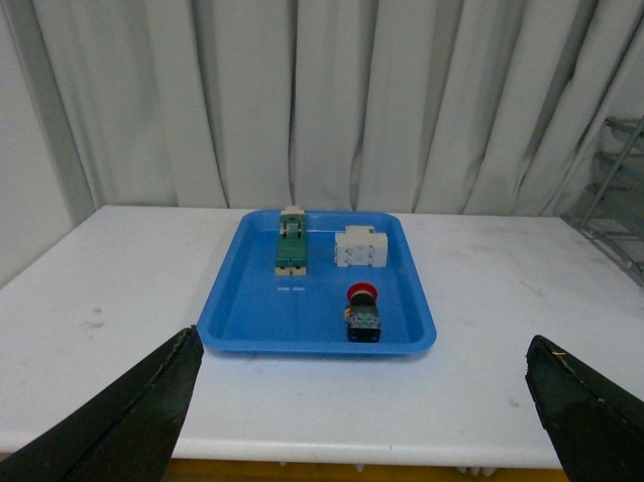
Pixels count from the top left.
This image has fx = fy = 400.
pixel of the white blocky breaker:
(361, 247)
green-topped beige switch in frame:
True
